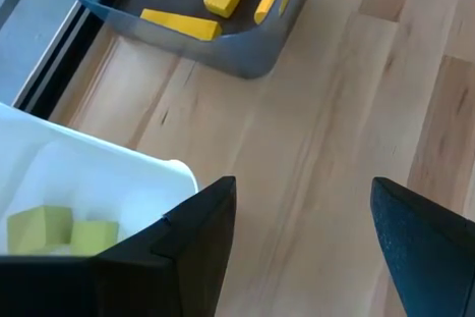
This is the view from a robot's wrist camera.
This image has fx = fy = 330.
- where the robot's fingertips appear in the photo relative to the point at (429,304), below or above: Above.
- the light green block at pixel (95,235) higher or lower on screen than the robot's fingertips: Lower.
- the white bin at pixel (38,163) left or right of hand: Left.
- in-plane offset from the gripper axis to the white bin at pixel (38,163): Left by 22 centimetres, down by 6 centimetres.
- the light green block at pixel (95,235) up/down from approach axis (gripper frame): Down by 10 centimetres.
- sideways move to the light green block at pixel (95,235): Left by 15 centimetres.
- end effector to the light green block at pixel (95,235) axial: 11 centimetres.
